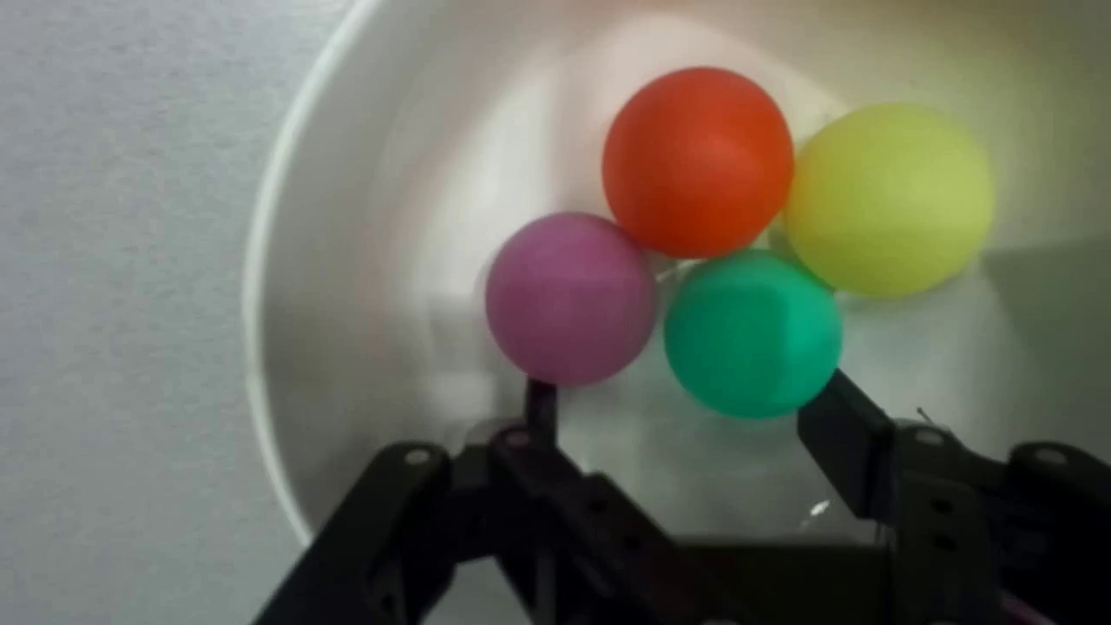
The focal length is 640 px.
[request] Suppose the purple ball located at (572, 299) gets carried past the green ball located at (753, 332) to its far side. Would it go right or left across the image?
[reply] right
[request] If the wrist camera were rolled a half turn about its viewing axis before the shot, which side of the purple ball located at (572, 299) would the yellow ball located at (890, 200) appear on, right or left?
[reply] left
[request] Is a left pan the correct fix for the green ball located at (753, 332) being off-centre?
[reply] no
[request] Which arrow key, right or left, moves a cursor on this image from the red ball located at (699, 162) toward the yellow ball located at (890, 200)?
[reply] right
